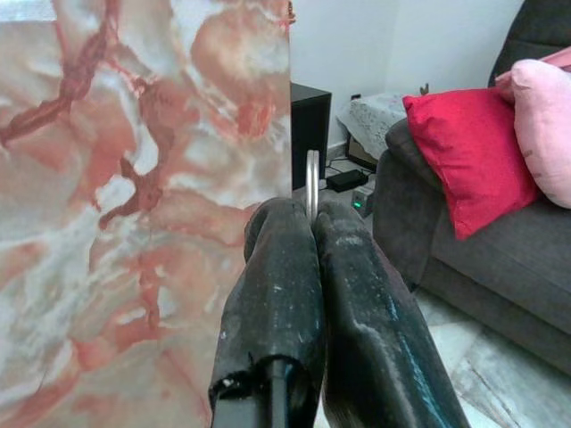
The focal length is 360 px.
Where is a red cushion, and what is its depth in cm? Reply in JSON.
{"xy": [450, 147], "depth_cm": 74.5}
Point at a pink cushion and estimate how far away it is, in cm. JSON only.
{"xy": [549, 124], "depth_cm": 65.4}
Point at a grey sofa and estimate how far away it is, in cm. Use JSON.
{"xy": [482, 259], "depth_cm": 77.2}
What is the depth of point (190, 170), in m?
0.294
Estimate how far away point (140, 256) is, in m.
0.294
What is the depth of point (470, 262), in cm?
79.2
